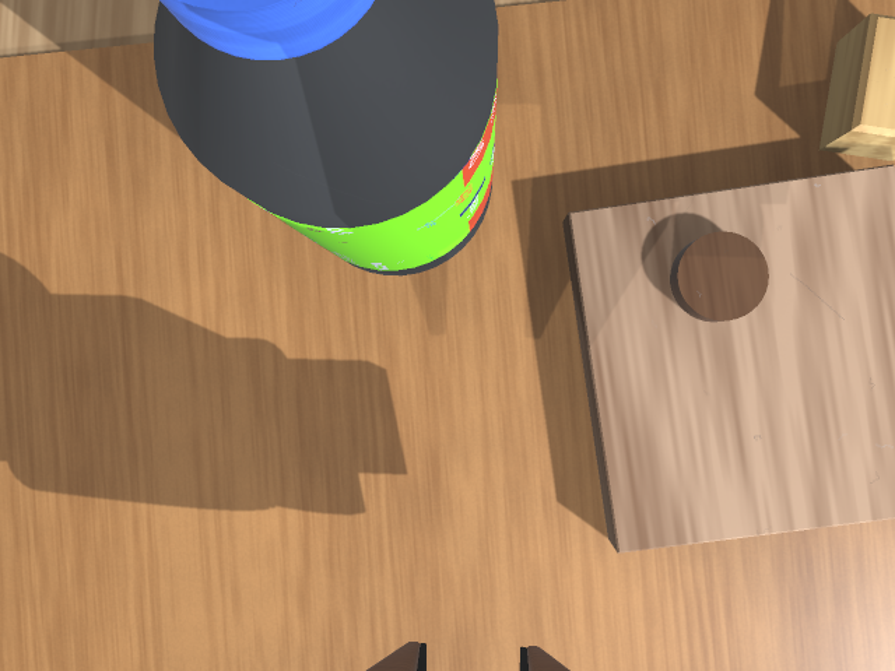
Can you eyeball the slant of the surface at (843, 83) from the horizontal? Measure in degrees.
approximately 90°
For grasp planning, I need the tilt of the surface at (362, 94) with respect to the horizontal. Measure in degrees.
approximately 61°
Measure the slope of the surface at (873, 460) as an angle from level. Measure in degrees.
approximately 0°
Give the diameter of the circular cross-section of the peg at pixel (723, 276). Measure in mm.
approximately 23 mm
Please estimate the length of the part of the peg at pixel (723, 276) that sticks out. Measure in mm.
approximately 8 mm
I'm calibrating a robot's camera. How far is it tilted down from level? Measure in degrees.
approximately 87°
